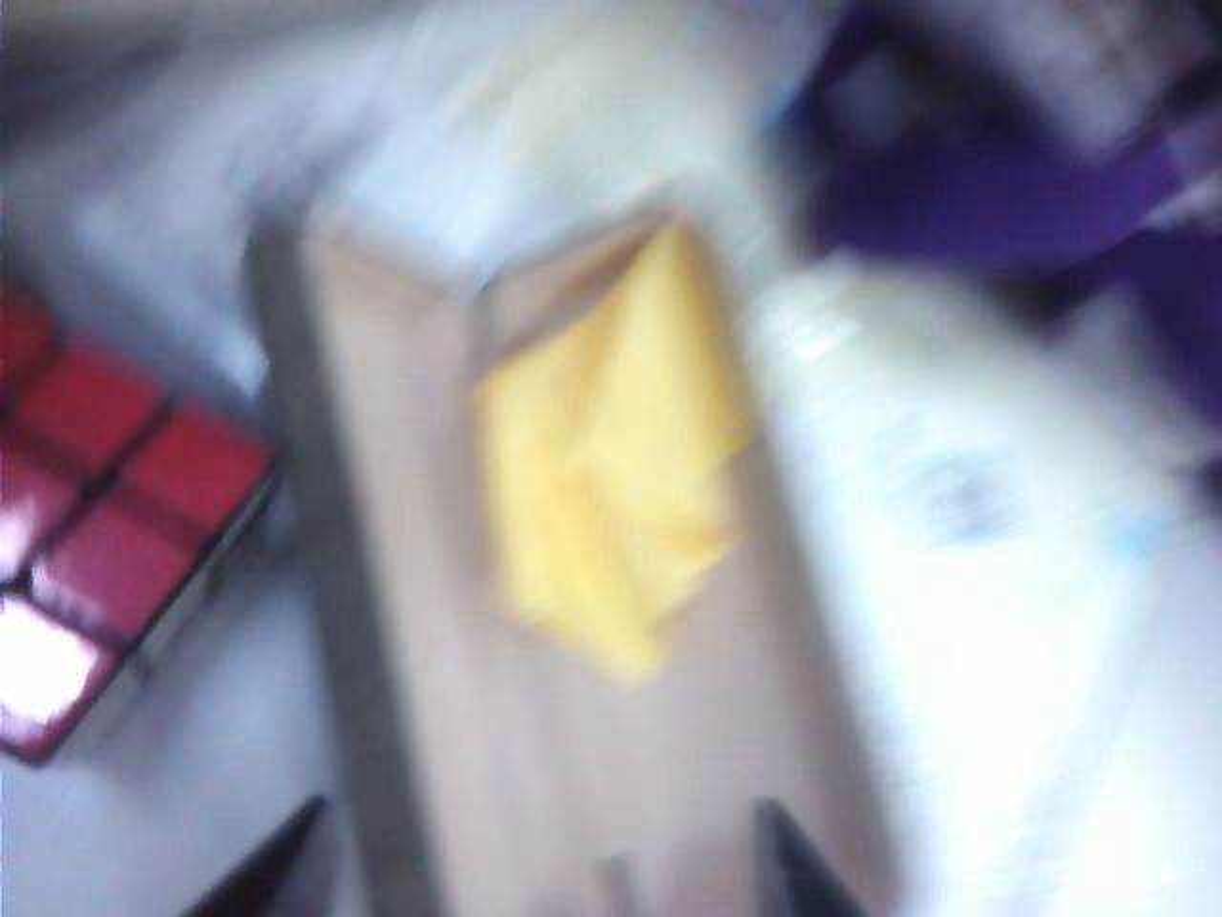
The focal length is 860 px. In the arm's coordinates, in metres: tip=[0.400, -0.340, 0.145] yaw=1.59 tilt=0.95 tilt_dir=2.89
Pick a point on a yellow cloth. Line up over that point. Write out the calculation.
Yellow cloth: at (617, 535)
Spot straight below the gripper: (403, 809)
Offset right in the picture ≈ 0.035 m
Offset up in the picture ≈ 0.057 m
Picture right, in the arm's axes = (cos(yaw), sin(yaw)) = (cos(1.59), sin(1.59)) = (-0.019, 1.000)
Picture up, in the arm's axes = (-sin(yaw), cos(yaw)) = (-1.000, -0.019)
Move = offset right × picture right + offset up × picture up = 0.035 × (-0.019, 1.000) + 0.057 × (-1.000, -0.019) = (-0.058, 0.034) m
New position = tip + move = (0.400, -0.340) + (-0.058, 0.034) = (0.342, -0.306) m
Distance to move = √((-0.058)² + 0.034²) = 0.067 m
Lined up to begin with (within 0.02 m)? 0.067 ≥ 0.02, so no
